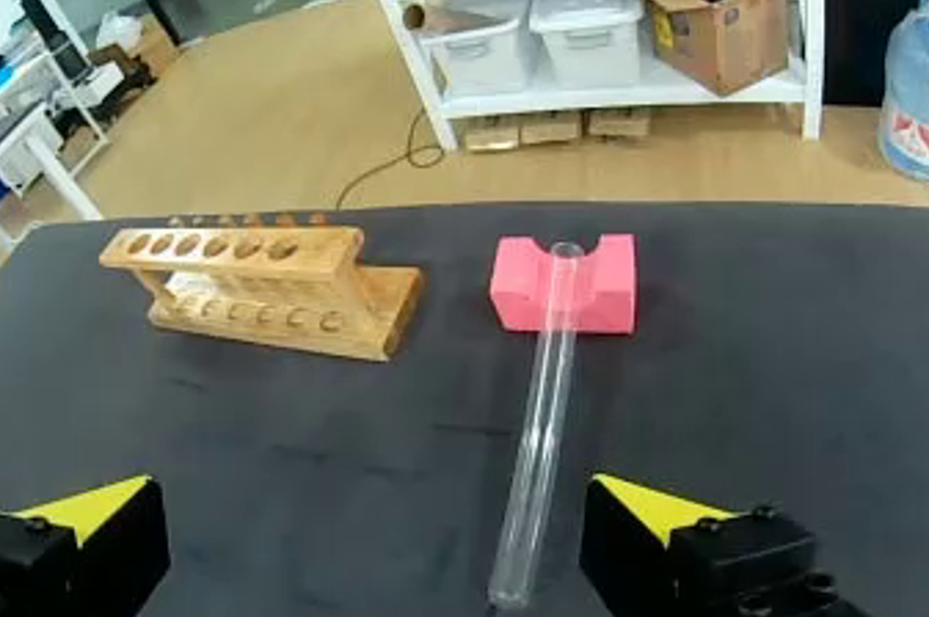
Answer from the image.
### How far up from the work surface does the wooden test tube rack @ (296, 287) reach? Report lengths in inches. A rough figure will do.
roughly 3 inches

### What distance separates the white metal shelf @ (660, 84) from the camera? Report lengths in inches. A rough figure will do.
roughly 55 inches

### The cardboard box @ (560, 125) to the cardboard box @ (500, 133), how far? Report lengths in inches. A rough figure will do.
roughly 8 inches

